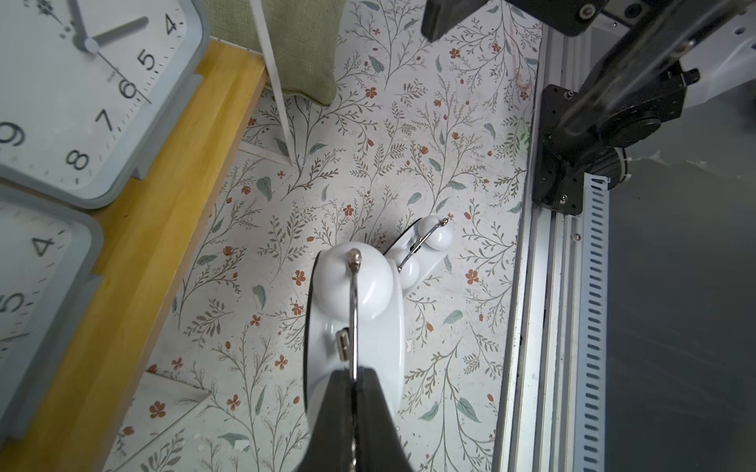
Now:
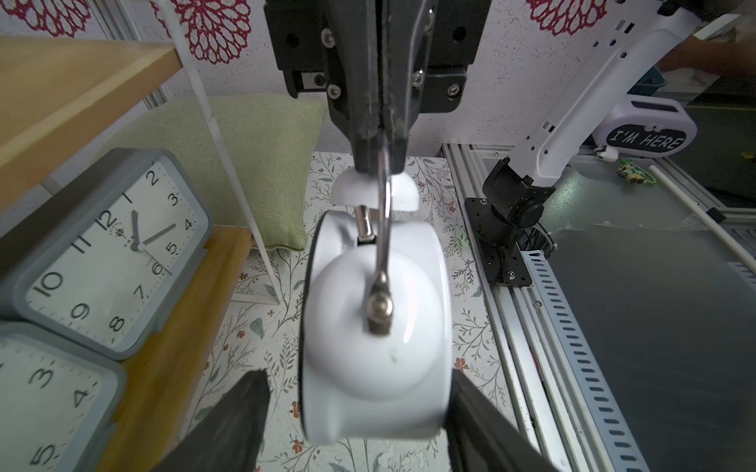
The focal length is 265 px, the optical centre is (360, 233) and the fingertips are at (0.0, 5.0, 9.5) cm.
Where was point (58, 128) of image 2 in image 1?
out of view
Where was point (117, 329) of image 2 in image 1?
[80, 167]
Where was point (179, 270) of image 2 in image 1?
[162, 98]
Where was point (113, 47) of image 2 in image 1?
out of view
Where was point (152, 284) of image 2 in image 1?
[123, 113]
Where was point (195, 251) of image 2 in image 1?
[183, 75]
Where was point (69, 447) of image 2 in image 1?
[43, 296]
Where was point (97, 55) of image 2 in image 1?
out of view
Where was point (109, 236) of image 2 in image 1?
[26, 11]
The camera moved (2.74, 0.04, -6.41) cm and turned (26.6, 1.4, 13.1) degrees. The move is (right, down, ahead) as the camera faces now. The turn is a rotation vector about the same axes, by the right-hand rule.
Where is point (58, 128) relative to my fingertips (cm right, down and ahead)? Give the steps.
Same point in image 1: out of view, so can't triangulate
Estimated depth ≈ 11.1 cm
Right of the camera ≈ -12.7 cm
Down from the camera ≈ -4.2 cm
Offset = (right, down, depth) - fingertips = (-12.7, -4.2, 11.1) - (0.0, 5.0, 9.5) = (-12.7, -9.2, 1.6) cm
Between the fingers? no
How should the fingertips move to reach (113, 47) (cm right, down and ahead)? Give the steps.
Same point in image 1: out of view, so can't triangulate
Estimated depth ≈ 16.2 cm
Right of the camera ≈ -15.1 cm
Down from the camera ≈ -10.7 cm
Offset = (right, down, depth) - fingertips = (-15.1, -10.7, 16.2) - (0.0, 5.0, 9.5) = (-15.1, -15.7, 6.7) cm
Between the fingers? no
